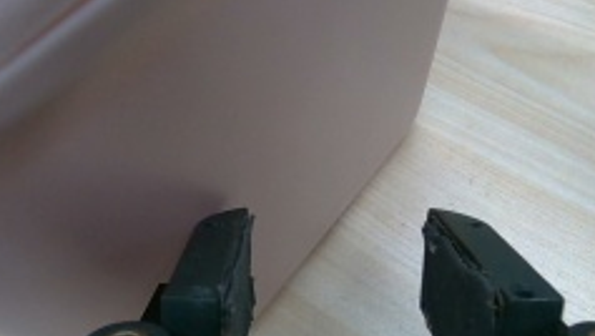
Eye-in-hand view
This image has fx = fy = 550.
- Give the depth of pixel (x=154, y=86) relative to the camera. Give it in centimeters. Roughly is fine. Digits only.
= 7
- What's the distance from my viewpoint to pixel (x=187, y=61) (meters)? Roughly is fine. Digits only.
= 0.07
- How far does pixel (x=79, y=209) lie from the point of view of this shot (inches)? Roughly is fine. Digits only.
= 3
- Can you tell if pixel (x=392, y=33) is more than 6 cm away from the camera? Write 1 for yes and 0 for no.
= 1
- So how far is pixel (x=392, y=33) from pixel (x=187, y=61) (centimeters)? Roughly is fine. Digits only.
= 8
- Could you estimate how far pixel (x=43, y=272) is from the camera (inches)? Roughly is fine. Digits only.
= 3
